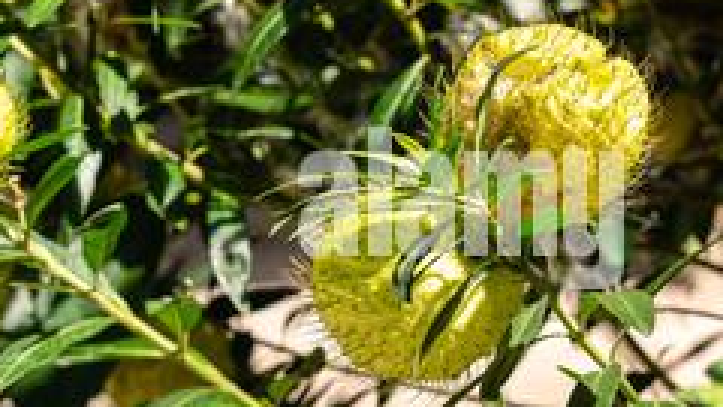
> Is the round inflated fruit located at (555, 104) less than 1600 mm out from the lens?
yes
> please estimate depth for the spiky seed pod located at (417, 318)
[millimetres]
933 mm
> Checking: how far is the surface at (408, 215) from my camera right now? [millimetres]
918 mm
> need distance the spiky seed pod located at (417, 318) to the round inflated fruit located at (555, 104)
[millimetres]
76 mm
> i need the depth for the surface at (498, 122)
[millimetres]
921 mm
